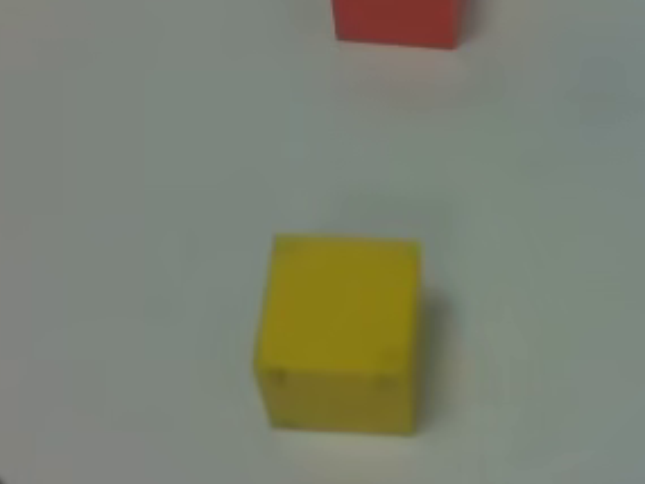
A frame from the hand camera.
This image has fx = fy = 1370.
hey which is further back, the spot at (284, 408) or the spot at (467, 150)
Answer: spot at (467, 150)
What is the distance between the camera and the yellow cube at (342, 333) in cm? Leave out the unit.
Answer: 36
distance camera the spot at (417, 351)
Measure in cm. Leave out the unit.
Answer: 40
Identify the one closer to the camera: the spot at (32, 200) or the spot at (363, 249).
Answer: spot at (363, 249)
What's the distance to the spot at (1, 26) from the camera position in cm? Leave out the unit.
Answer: 49
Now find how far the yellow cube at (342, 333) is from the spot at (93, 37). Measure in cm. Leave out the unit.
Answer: 17
